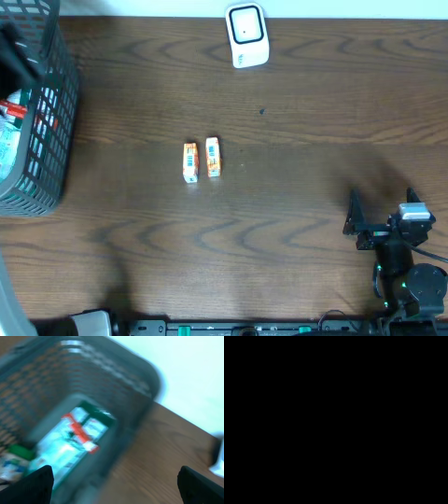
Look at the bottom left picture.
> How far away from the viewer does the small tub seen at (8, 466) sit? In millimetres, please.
376
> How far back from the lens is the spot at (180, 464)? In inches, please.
21.5
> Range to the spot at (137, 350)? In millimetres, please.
512
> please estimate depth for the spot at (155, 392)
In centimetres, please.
32.4
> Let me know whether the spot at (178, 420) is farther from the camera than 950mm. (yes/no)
No.
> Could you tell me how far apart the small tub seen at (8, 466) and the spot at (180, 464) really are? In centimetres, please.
53.7
